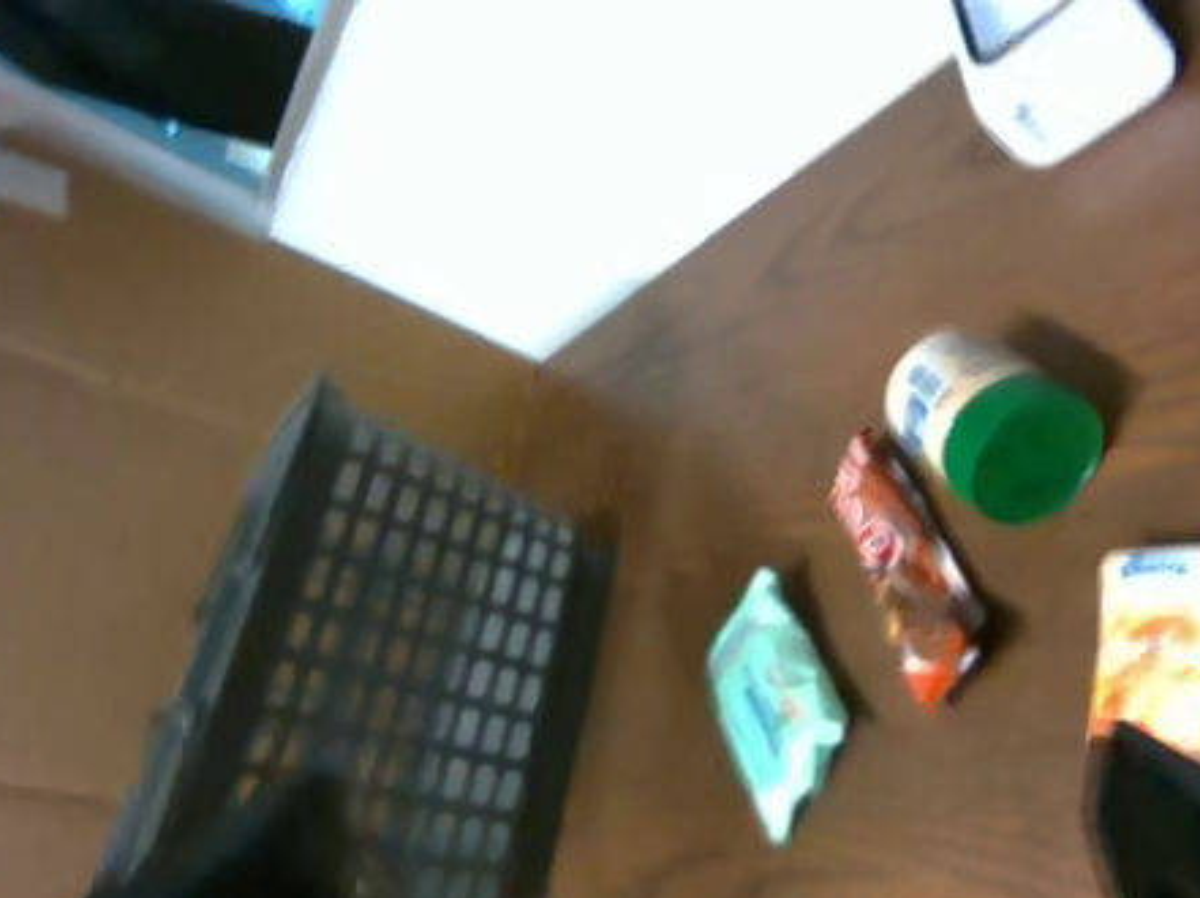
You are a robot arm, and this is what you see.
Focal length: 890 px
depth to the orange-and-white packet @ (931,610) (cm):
41.0
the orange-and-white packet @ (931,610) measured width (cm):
4.1
